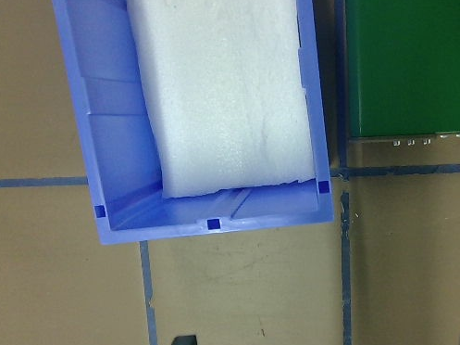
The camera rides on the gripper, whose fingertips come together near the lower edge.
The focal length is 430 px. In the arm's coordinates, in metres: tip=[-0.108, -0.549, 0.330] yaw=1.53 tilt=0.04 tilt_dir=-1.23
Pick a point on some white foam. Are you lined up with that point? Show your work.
White foam: at (214, 26)
Going straight down, the gripper lands at: (318, 228)
Offset right in the picture ~ -0.102 m
Offset up in the picture ~ 0.187 m
Picture right, in the arm's axes = (cos(yaw), sin(yaw)) = (cos(1.53), sin(1.53)) = (0.041, 0.999)
Picture up, in the arm's axes = (-sin(yaw), cos(yaw)) = (-0.999, 0.041)
Move = offset right * picture right + offset up * picture up = -0.102 * (0.041, 0.999) + 0.187 * (-0.999, 0.041) = (-0.191, -0.094) m
Goal = tip + move = (-0.108, -0.549) + (-0.191, -0.094) = (-0.299, -0.643) m
Length of the move = sqrt((-0.191)**2 + (-0.094)**2) = 0.213 m
Lined up (within 0.02 m)? 0.213 >= 0.02, so no
